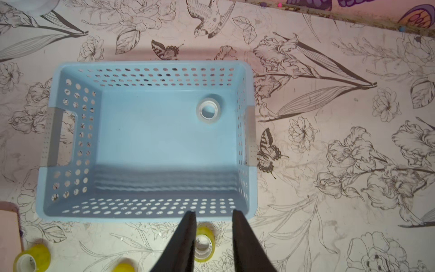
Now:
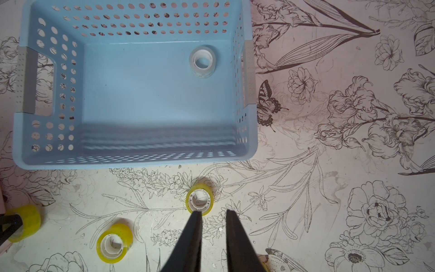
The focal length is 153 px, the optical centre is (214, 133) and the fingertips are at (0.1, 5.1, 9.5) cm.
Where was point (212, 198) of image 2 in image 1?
[213, 242]
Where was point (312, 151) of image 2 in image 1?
[311, 199]
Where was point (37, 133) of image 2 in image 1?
[57, 183]
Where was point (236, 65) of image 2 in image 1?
[239, 118]
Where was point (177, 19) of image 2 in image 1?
[186, 77]
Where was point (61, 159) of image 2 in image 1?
[76, 205]
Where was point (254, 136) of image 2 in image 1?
[254, 195]
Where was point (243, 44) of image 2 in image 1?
[246, 108]
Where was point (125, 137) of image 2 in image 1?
[134, 179]
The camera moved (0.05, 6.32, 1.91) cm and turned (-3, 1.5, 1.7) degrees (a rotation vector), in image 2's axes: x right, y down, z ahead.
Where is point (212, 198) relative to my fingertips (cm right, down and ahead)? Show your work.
Same point in image 1: (213, 242)
Lens distortion: small, but non-square pixels can throw off triangulation
Depth by eye ≈ 25.1 cm
Right of the camera ≈ -0.3 cm
Down from the camera ≈ 9.9 cm
From the fingertips = (right, down, depth) - fingertips = (-0.3, 9.9, 25.1) - (0.1, 5.1, 9.5) = (-0.4, 4.8, 15.6) cm
Between the fingers? no
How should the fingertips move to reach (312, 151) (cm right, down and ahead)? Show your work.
Same point in image 1: (311, 199)
Lens distortion: small, but non-square pixels can throw off triangulation
Depth by eye ≈ 27.2 cm
Right of the camera ≈ 17.5 cm
Down from the camera ≈ 2.9 cm
From the fingertips = (right, down, depth) - fingertips = (17.5, 2.9, 27.2) - (0.1, 5.1, 9.5) = (17.4, -2.2, 17.7) cm
Between the fingers? no
